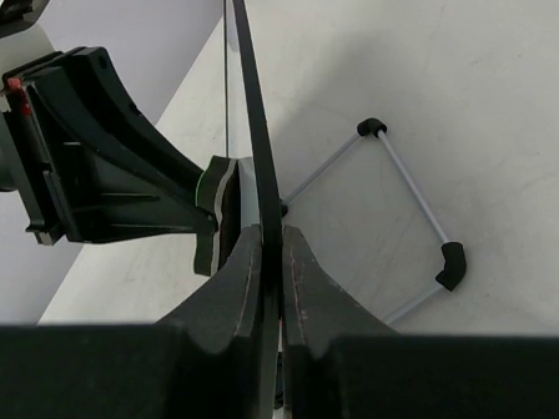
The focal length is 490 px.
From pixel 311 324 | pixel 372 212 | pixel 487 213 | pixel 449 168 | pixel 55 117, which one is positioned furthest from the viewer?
pixel 372 212

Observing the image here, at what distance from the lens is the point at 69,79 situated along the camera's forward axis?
0.839 feet

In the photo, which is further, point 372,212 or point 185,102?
point 185,102

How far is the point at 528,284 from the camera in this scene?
229mm

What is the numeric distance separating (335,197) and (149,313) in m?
0.257

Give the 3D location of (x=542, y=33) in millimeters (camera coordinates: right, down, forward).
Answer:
(157, -106, 285)

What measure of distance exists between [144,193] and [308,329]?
0.214m

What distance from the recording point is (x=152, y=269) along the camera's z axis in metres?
0.555

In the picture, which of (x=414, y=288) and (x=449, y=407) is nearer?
(x=449, y=407)

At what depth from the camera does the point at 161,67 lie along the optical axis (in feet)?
2.746

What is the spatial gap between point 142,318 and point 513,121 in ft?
1.328

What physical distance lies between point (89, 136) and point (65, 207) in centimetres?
4.3

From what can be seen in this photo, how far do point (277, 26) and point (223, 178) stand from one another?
38.6cm

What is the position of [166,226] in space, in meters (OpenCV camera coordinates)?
(-0.065, 0.010, 0.280)

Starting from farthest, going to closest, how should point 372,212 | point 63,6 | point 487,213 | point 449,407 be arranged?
point 63,6 → point 372,212 → point 487,213 → point 449,407

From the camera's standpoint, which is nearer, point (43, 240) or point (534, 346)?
point (534, 346)

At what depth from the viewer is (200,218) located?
27.5 cm

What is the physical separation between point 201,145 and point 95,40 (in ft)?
1.073

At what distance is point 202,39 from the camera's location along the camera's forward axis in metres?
0.856

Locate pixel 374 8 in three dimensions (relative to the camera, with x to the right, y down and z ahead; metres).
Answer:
(0.089, -0.187, 0.442)

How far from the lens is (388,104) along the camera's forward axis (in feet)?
1.198

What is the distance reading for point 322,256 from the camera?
1.129 feet

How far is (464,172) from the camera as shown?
28.4cm
